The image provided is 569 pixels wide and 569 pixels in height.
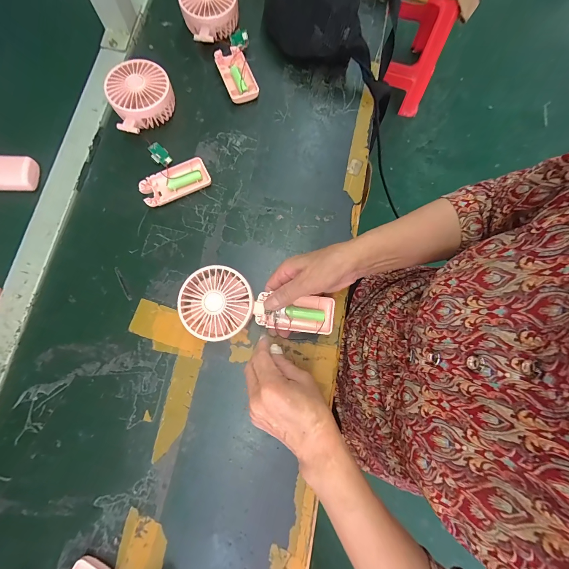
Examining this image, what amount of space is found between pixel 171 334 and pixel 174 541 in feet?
0.755

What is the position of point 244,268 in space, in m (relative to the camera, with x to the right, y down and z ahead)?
(-0.054, -0.022, 0.381)

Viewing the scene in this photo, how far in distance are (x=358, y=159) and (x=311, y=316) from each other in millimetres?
252

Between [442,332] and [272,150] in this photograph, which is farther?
[272,150]

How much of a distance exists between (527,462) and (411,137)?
151.8 centimetres

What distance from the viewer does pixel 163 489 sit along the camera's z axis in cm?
31.9

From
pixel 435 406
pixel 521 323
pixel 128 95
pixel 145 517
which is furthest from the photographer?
pixel 128 95

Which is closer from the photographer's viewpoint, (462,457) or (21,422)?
(462,457)

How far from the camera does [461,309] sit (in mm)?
246

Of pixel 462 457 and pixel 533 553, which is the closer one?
pixel 533 553

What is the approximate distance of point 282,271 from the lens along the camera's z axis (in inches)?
12.90

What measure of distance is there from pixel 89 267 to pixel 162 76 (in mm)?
286

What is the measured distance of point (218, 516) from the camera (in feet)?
1.043

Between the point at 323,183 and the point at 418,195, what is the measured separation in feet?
3.565

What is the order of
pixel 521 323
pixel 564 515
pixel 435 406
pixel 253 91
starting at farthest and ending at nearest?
pixel 253 91, pixel 435 406, pixel 521 323, pixel 564 515

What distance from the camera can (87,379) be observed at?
34.4cm

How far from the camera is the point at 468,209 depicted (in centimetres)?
32.0

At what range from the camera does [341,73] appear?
0.446 metres

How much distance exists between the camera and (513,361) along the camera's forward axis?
0.200 m

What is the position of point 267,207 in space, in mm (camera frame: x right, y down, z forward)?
(-25, -111, 398)

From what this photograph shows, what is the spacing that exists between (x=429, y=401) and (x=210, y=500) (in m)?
0.268

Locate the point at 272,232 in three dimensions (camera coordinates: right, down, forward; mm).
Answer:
(-17, -74, 391)

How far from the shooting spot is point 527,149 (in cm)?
136.9
